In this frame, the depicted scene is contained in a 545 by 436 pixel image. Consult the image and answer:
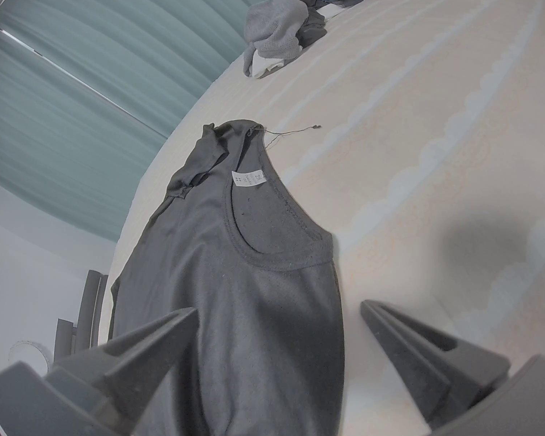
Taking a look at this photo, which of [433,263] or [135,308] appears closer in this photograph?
[433,263]

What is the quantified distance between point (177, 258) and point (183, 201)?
11.5 cm

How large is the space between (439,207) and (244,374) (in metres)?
0.151

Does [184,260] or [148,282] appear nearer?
[184,260]

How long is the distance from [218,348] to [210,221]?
5.15 inches

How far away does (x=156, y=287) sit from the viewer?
0.786 feet

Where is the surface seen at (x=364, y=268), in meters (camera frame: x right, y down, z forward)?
(0.049, 0.027, 0.091)

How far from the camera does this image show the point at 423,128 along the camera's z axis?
0.093 meters

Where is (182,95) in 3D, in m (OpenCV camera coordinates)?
(-0.692, -0.940, 1.186)

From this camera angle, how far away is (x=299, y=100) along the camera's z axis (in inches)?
7.87

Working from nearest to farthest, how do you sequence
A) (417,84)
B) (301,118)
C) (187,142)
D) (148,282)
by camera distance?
(417,84)
(301,118)
(148,282)
(187,142)

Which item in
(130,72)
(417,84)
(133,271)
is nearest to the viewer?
(417,84)

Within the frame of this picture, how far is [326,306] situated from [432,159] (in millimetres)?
103

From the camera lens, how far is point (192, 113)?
32.21 inches

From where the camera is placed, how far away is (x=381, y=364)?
66 mm

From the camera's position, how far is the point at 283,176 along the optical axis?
0.163m

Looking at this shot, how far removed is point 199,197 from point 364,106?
8.92 inches

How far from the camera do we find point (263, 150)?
197mm

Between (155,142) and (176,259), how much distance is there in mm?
1602

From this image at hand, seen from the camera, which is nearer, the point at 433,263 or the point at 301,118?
the point at 433,263

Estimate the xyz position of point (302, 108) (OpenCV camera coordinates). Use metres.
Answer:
(0.033, -0.123, 0.189)

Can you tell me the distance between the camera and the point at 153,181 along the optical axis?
67.5cm

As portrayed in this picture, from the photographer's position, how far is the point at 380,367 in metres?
0.065
